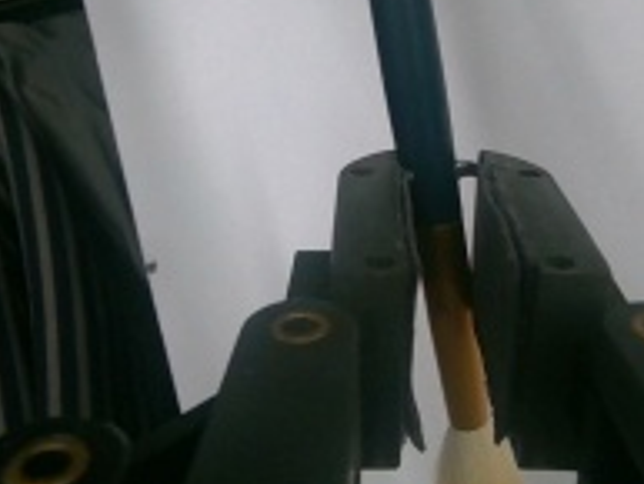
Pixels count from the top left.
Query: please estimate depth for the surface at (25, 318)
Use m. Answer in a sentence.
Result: From the look of it, the surface at (25, 318) is 0.266 meters from the camera.
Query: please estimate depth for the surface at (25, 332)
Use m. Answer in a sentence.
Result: From the look of it, the surface at (25, 332) is 0.264 meters from the camera.
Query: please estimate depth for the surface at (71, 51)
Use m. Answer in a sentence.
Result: From the look of it, the surface at (71, 51) is 0.321 meters from the camera.
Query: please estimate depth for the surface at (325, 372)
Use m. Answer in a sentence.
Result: From the look of it, the surface at (325, 372) is 0.063 meters from the camera.
